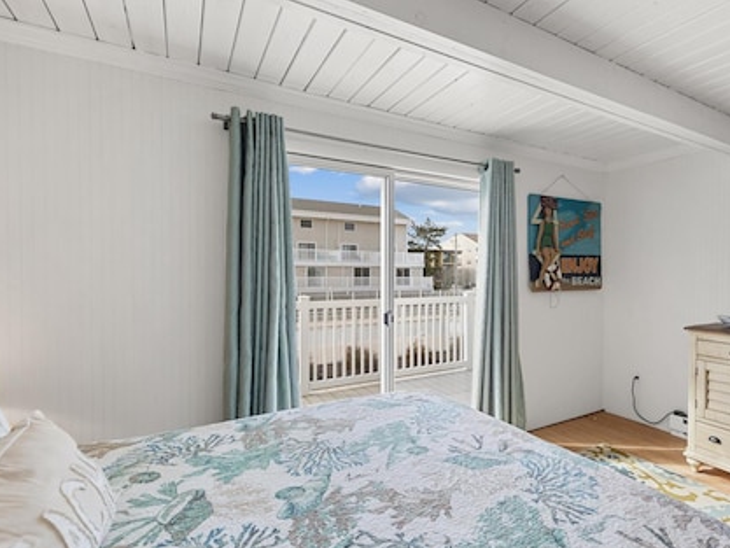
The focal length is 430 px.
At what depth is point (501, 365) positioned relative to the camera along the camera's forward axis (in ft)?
10.5

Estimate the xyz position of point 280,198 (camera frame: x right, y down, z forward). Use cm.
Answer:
(-45, -43, 257)

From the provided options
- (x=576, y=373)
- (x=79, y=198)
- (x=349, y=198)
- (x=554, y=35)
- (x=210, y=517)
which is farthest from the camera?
(x=576, y=373)

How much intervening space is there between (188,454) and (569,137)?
128 inches

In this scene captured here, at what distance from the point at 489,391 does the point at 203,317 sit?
2086 mm

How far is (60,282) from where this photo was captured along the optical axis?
2270 millimetres

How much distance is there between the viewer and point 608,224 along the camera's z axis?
3819mm

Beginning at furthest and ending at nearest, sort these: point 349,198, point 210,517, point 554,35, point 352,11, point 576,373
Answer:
point 576,373
point 349,198
point 554,35
point 352,11
point 210,517

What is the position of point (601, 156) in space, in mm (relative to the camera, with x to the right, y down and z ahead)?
(2179, -1071, 3638)

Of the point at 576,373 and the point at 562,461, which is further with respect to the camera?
the point at 576,373

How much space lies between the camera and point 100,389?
7.66 ft

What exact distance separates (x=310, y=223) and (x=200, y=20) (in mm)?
1285

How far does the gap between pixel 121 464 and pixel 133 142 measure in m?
1.62

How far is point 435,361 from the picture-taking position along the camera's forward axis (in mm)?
4500

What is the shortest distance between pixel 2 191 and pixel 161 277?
2.34 feet

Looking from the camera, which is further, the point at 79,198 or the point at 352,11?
the point at 79,198

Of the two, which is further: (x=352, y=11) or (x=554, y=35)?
(x=554, y=35)

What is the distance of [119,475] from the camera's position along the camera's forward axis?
1.39 meters

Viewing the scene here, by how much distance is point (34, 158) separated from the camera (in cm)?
224

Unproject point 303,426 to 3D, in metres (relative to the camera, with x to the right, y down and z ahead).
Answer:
(-0.22, 0.60, 1.72)

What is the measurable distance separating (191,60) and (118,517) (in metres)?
2.14

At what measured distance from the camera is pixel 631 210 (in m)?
3.61

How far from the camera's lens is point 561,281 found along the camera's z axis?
3609 mm
